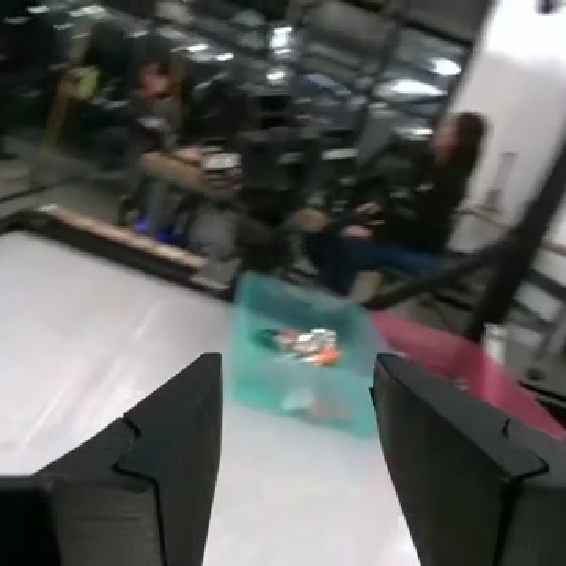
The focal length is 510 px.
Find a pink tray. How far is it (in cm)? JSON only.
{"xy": [441, 351], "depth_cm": 78.6}
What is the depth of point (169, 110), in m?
4.161
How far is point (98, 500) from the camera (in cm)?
4.2
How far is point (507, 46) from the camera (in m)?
4.761
